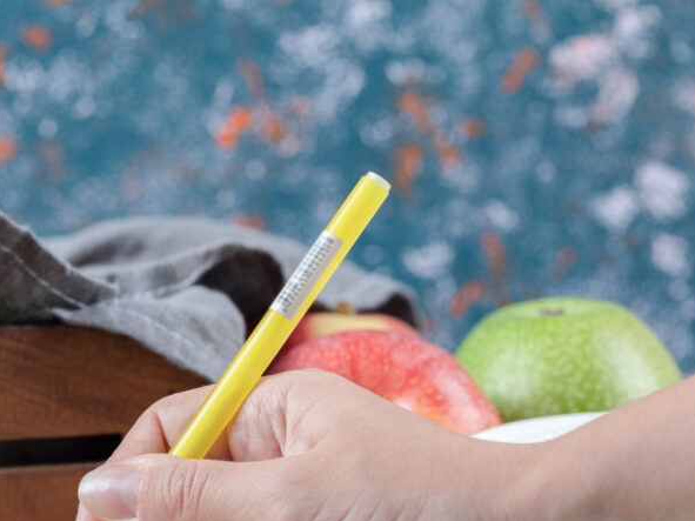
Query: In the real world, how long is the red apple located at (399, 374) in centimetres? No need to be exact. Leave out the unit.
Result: 7
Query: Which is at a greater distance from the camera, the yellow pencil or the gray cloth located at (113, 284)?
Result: gray cloth
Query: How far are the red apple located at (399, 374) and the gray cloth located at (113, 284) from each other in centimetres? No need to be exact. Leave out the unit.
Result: 11
